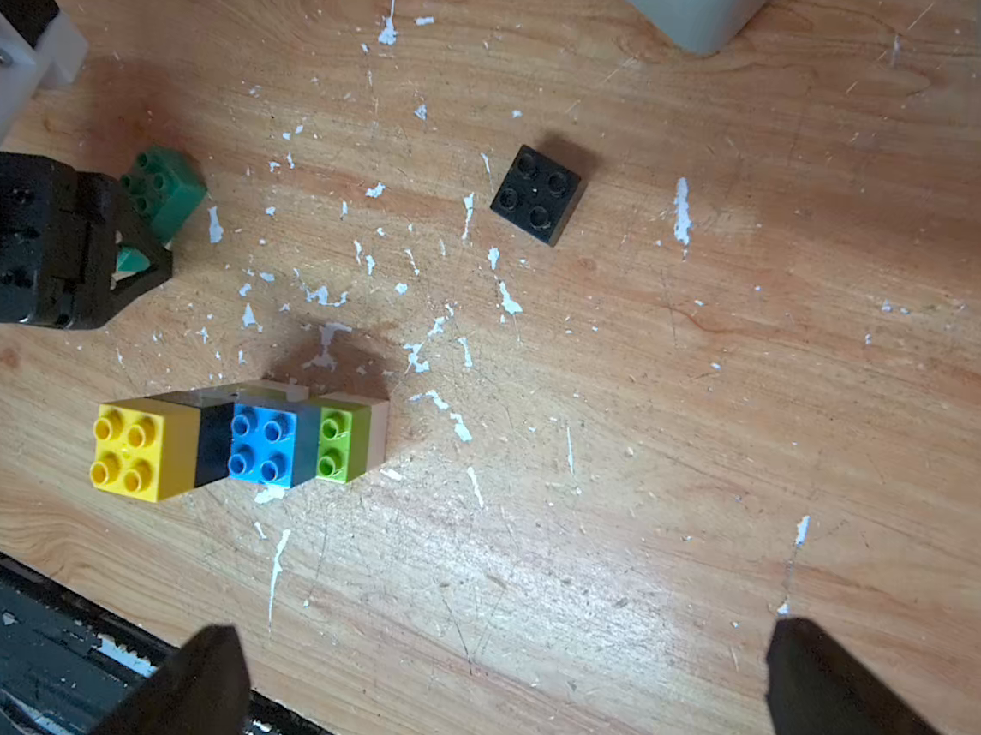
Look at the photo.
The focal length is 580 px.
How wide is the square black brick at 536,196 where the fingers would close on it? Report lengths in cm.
3.4
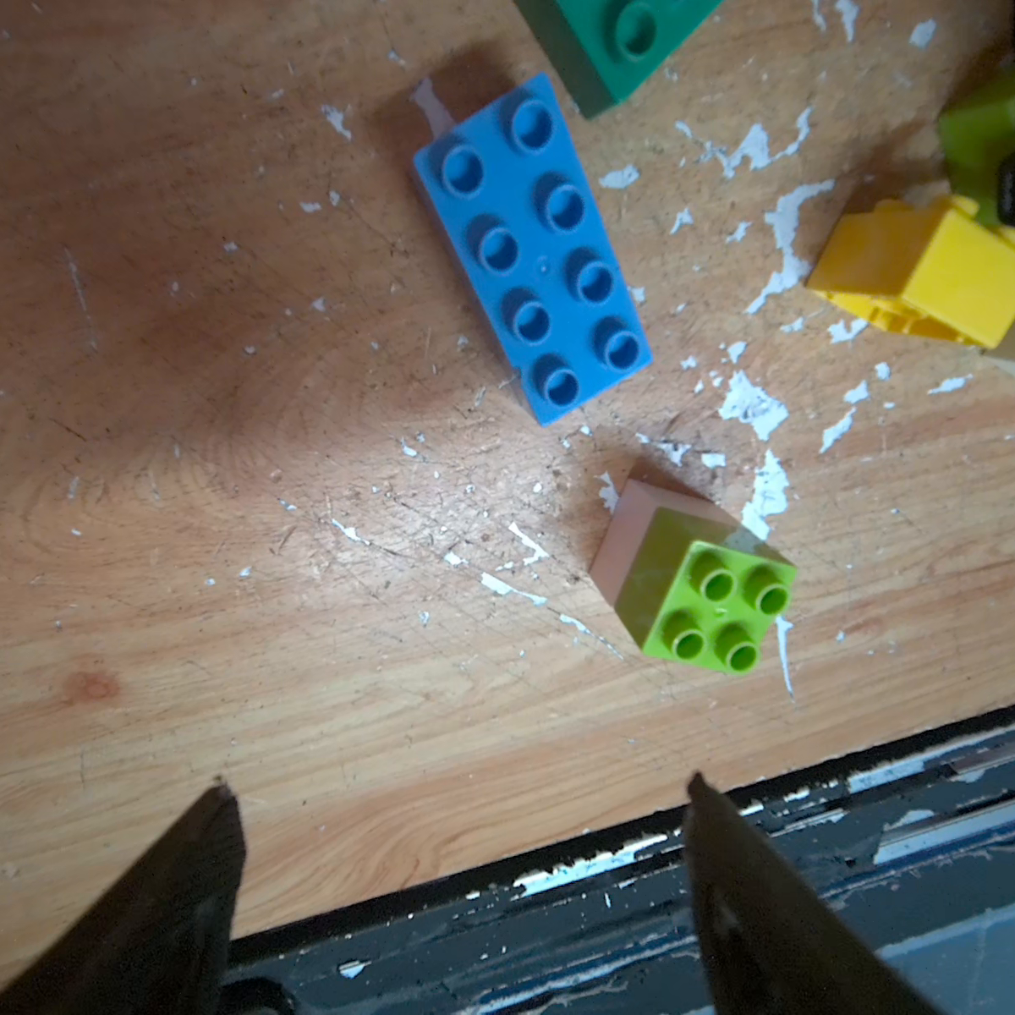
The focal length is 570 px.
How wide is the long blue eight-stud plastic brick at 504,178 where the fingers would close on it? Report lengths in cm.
3.2
